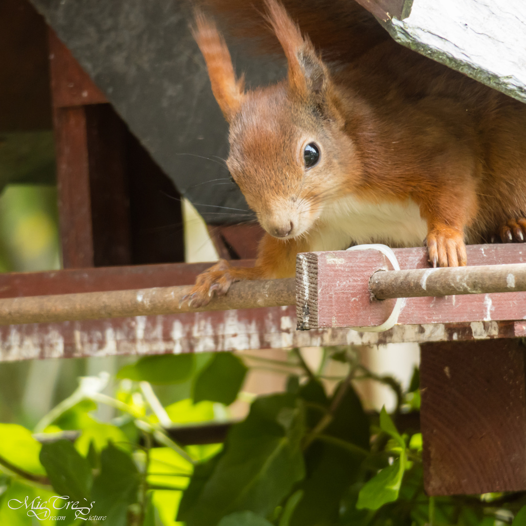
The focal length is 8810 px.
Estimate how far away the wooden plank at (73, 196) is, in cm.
364.4
